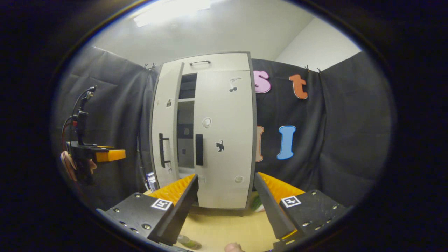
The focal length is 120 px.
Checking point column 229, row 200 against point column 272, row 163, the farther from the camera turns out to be point column 272, row 163.
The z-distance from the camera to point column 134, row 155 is 873 mm.
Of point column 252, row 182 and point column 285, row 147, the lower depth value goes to point column 252, row 182.
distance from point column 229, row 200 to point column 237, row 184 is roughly 118 mm
